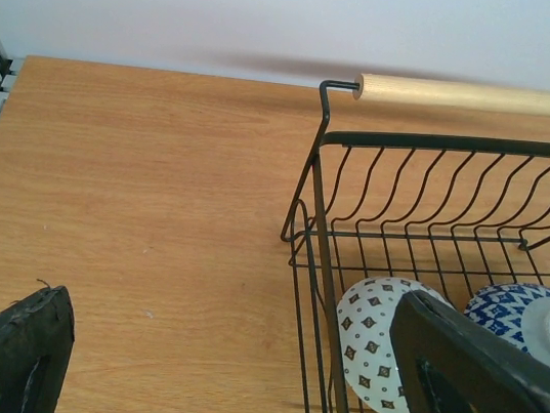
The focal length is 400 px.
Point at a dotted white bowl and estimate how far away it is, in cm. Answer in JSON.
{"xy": [366, 308], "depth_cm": 32.2}
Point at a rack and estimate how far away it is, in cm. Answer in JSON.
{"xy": [452, 213], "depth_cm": 45.7}
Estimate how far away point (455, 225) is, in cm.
44.2
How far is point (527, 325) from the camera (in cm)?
32.5
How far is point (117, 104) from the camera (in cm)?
48.7
